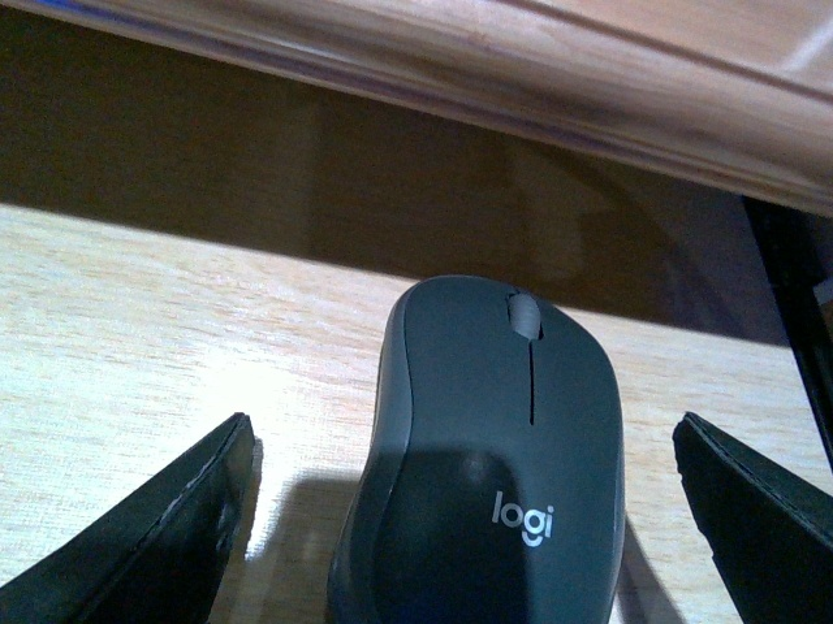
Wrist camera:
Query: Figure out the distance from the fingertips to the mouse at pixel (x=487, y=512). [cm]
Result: 1.7 cm.
